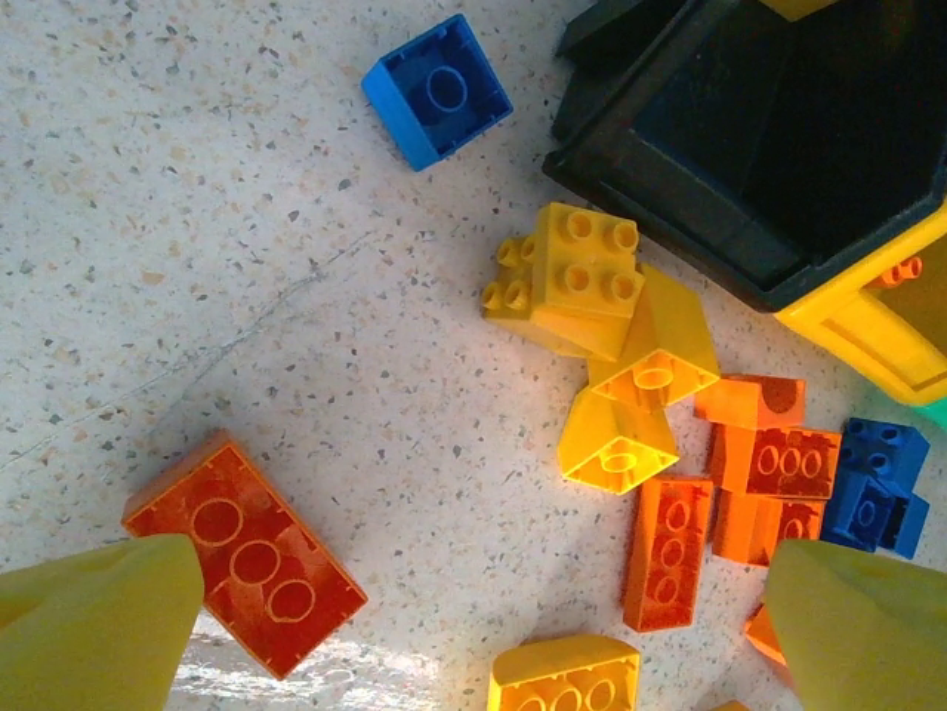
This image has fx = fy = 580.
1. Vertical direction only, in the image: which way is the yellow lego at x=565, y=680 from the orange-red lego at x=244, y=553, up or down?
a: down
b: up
a: down
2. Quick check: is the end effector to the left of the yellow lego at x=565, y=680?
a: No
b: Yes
b: Yes
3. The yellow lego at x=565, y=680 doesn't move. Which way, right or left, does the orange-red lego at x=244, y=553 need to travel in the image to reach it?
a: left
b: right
b: right
